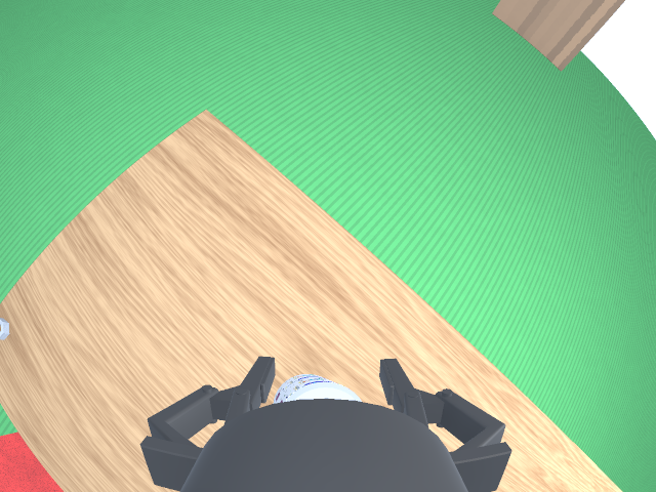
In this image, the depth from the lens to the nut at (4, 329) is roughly 10.0 inches.
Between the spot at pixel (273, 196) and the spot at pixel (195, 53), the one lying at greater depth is the spot at pixel (195, 53).
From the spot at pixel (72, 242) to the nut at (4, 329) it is 6.3 inches.
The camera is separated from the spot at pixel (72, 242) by 12.7 inches.
